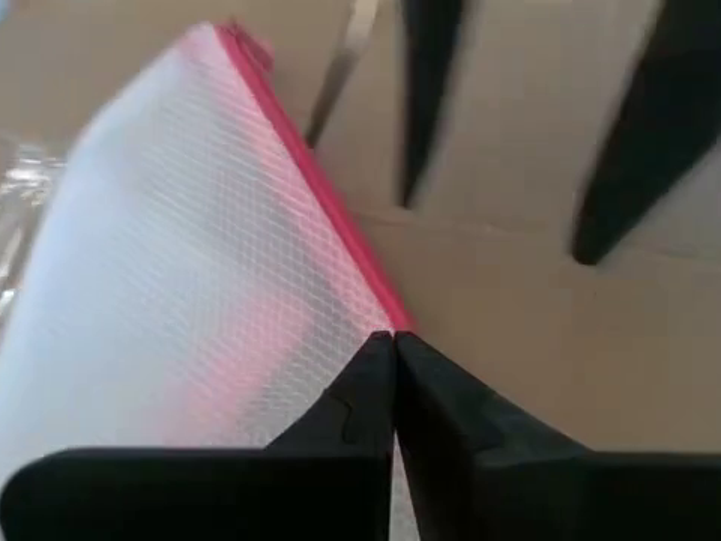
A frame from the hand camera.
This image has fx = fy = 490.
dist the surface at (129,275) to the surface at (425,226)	5 inches.
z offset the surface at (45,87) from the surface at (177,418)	5 inches.
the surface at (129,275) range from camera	8 inches.
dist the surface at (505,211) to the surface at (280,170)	4 inches.
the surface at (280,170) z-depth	8 inches.
